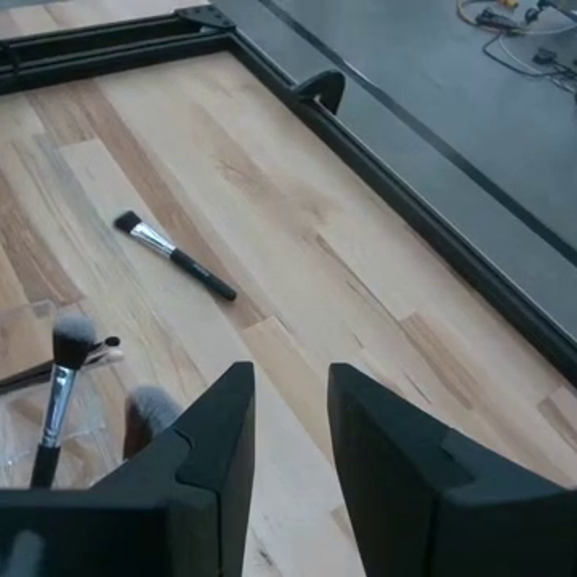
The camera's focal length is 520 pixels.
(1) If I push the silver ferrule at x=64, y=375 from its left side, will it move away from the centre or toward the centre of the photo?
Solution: toward the centre
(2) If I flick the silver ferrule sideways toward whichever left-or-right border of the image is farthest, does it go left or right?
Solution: right
